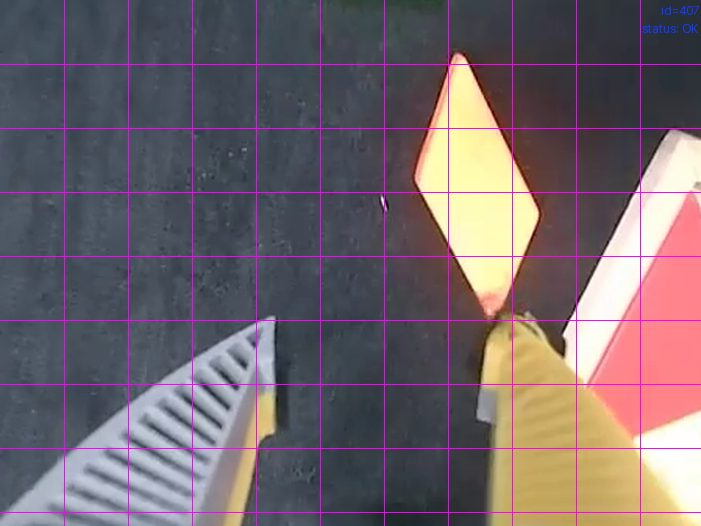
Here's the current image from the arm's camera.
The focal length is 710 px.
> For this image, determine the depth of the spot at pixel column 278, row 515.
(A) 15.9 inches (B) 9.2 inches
(B)
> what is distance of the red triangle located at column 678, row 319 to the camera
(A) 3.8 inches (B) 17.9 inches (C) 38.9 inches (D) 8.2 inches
(D)
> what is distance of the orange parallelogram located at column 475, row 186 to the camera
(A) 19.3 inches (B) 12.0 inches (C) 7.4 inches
(C)
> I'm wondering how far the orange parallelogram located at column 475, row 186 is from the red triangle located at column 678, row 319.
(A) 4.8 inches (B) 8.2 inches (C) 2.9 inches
(C)
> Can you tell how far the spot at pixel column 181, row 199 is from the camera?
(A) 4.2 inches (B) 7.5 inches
(B)
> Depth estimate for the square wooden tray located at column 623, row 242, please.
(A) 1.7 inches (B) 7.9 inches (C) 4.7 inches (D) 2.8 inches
(B)
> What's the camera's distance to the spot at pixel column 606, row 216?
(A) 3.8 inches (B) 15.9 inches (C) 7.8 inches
(C)
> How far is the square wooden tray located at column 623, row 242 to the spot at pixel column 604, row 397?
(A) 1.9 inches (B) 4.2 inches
(A)
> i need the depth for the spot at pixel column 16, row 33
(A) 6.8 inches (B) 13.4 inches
(A)
